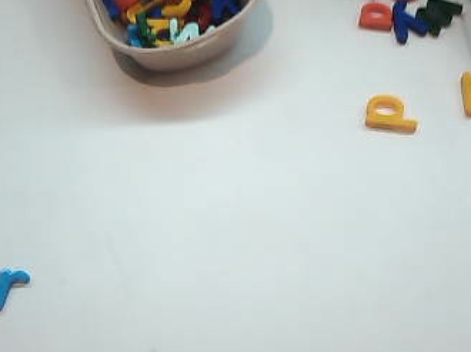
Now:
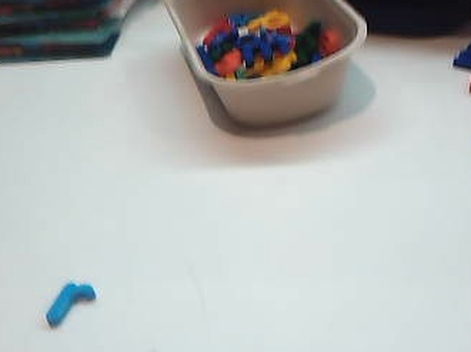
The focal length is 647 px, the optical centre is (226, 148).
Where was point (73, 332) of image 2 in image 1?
[17, 319]
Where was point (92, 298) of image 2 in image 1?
[27, 282]
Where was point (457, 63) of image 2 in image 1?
out of view
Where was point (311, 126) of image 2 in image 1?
[212, 69]
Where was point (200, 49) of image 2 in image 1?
out of view
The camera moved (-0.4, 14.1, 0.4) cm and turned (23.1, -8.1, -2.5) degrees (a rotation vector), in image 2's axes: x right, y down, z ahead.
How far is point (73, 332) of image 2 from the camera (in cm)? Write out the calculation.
In image 1: (17, 319)
Lens distortion: small
Without the rotation = (17, 319) rotated by (-23.1, 8.1, 2.5) degrees = (67, 627)
Shift in y = 627 - 332 = 295 px
Pixels from centre = 627 - 148 = 479 px
Depth = (focal length × move down - pixels from centre × move ahead) / shift = (647 × 14.1 - 479 × 0.4) / 295 = (9122.7 - 191.6) / 295 = 8931.1 / 295 = 30.3 cm
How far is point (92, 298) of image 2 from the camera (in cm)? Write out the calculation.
In image 1: (27, 282)
Lens distortion: small
Without the rotation = (27, 282) rotated by (-23.1, 8.1, 2.5) degrees = (85, 577)
Shift in y = 577 - 298 = 279 px
Pixels from centre = 577 - 148 = 429 px
Depth = (focal length × move down - pixels from centre × move ahead) / shift = (647 × 14.1 - 429 × 0.4) / 279 = (9122.7 - 171.6) / 279 = 8951.1 / 279 = 32.1 cm
